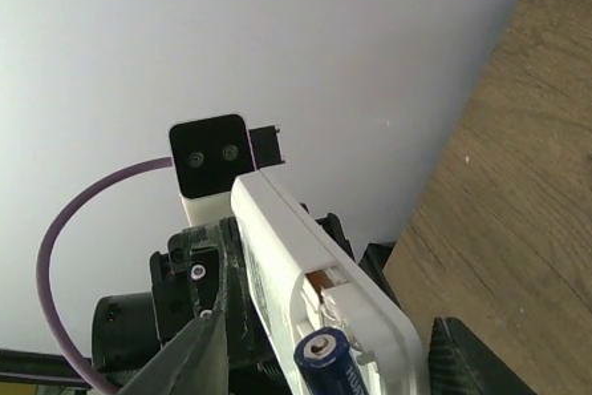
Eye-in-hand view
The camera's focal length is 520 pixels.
Operator: Q: fingertip offset to the purple-blue battery in gripper frame?
Robot: left by 0.2 cm, down by 0.1 cm, back by 0.5 cm
